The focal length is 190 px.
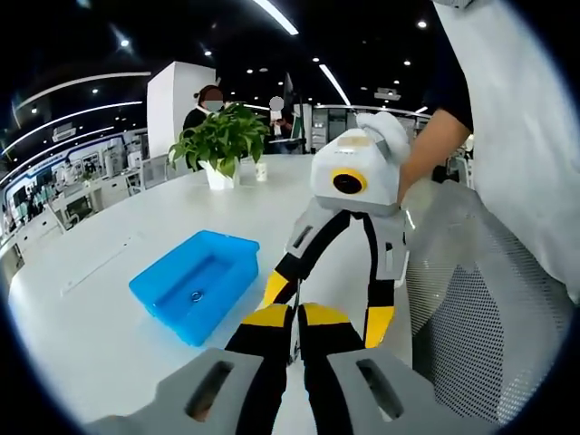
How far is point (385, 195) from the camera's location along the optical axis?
13.5 centimetres

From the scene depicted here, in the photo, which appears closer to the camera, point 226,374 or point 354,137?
point 226,374

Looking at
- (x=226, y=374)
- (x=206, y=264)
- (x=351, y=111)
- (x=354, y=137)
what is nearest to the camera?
(x=226, y=374)

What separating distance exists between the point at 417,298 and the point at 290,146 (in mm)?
2054

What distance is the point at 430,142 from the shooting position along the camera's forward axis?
0.193 m

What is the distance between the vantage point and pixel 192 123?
133.0cm

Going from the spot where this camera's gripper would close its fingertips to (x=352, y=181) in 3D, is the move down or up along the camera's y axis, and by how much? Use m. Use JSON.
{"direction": "up", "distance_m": 0.085}

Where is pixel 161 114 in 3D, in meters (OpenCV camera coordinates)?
(-2.300, -1.806, 2.375)

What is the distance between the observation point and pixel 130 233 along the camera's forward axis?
1.291 feet

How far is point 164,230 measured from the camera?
41.1cm

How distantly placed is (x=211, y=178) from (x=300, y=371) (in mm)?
730

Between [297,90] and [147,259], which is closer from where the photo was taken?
[147,259]

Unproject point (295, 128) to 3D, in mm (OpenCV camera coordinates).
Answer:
(22, -937, 1838)

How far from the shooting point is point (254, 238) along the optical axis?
38.1cm

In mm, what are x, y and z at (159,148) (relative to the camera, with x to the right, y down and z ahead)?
(-2407, -1261, 2655)

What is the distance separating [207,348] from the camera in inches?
6.24

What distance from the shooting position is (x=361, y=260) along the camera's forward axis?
304 mm

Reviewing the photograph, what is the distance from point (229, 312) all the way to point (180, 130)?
3.348 m

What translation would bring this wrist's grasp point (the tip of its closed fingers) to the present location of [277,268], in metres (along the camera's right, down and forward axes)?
(-0.019, -0.011, 0.060)

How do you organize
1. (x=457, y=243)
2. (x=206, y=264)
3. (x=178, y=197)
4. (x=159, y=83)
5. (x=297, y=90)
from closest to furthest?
1. (x=457, y=243)
2. (x=206, y=264)
3. (x=178, y=197)
4. (x=297, y=90)
5. (x=159, y=83)

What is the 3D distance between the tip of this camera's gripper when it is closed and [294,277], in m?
0.054

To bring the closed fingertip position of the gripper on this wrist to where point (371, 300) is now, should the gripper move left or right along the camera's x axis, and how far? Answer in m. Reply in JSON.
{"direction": "right", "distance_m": 0.058}

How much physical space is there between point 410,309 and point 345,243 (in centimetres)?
17.8

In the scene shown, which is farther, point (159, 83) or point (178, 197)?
point (159, 83)

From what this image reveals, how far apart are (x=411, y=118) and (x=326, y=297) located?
6612 millimetres

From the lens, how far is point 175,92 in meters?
2.193

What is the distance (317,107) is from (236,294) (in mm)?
6039
